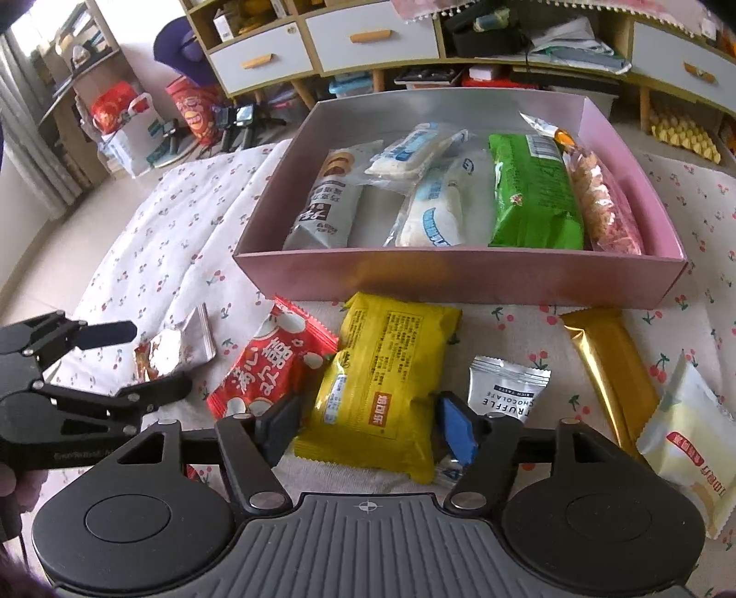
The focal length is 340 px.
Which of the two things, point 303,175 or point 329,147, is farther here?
point 329,147

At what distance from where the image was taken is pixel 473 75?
77.0 cm

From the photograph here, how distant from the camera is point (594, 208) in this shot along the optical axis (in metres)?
0.159

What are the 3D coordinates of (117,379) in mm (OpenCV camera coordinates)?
(-201, 50, 218)

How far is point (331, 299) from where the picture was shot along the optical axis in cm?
20.0

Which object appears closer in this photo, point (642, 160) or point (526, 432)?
point (526, 432)

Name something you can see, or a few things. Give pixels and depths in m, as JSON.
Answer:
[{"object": "red packet", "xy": [272, 364], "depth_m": 0.162}, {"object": "small silver sachet", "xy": [506, 389], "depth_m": 0.142}, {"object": "pink box", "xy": [460, 276], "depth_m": 0.164}, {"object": "yellow packet", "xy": [382, 387], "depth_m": 0.145}]

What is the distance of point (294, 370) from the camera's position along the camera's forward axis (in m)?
0.162

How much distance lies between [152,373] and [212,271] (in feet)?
0.305

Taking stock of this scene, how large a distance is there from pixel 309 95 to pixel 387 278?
1102mm

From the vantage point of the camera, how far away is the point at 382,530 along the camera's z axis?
4.9cm

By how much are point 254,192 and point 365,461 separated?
0.260 metres

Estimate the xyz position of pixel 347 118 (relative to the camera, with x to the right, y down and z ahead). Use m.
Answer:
(-0.020, -0.182, 0.277)

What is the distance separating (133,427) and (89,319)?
0.228 m

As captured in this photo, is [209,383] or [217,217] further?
[217,217]

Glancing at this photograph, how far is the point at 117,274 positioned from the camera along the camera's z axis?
297 millimetres

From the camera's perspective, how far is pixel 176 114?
1224mm

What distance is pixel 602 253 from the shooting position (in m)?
0.129
